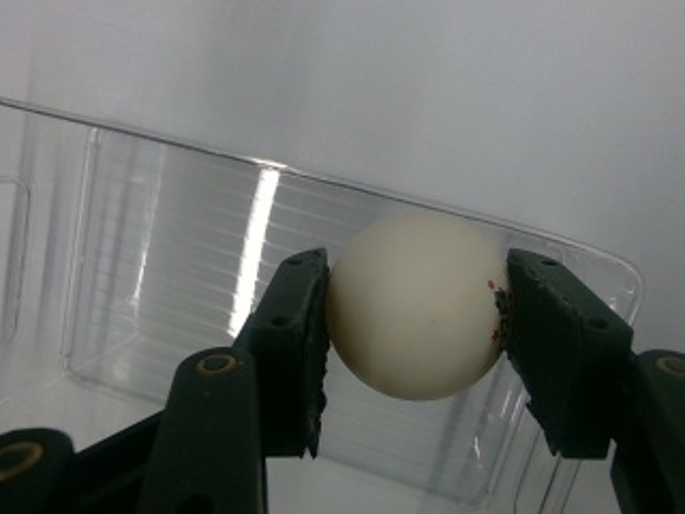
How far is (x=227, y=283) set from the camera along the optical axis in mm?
258

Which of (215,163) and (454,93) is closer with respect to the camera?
(454,93)

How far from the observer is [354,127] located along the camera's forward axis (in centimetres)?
22.9

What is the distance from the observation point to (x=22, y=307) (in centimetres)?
29.1

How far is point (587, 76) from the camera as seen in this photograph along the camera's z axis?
20.2 cm

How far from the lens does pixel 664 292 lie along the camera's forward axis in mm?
212

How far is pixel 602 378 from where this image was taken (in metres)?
0.06

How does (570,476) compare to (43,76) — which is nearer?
(570,476)

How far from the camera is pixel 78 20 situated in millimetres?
250

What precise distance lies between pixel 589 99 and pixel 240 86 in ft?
0.55

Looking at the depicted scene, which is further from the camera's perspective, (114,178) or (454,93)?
(114,178)

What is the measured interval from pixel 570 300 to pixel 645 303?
188 millimetres

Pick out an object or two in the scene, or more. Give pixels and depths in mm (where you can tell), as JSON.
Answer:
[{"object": "clear rectangular plastic bin", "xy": [20, 266]}, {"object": "round white ball", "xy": [416, 309], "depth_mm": 77}]

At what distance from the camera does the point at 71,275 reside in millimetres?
279

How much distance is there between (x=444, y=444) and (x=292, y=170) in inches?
6.54

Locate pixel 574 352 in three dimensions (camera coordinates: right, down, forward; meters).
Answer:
(0.032, 0.013, 0.062)

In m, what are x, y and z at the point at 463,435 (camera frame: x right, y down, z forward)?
(0.065, 0.096, 0.244)

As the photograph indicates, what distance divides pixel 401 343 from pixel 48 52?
10.75 inches
